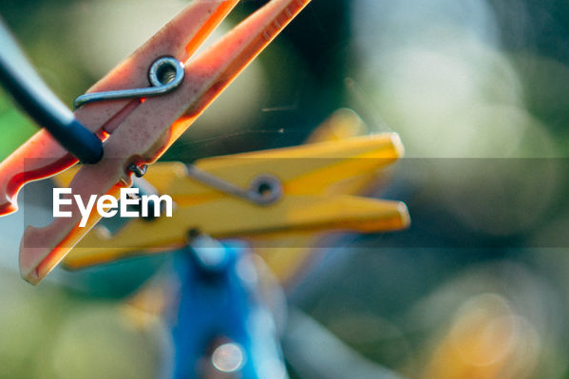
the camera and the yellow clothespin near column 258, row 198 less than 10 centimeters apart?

nope

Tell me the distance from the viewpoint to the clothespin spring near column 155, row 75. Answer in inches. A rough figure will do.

Roughly 8 inches.

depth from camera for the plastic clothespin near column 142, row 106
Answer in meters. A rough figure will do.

It's roughly 0.20 meters from the lens.

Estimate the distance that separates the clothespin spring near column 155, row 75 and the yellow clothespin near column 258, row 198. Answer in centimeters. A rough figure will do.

Just about 4 centimeters.

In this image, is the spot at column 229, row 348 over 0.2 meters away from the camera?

yep

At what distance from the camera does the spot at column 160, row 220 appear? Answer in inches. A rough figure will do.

Around 9 inches.

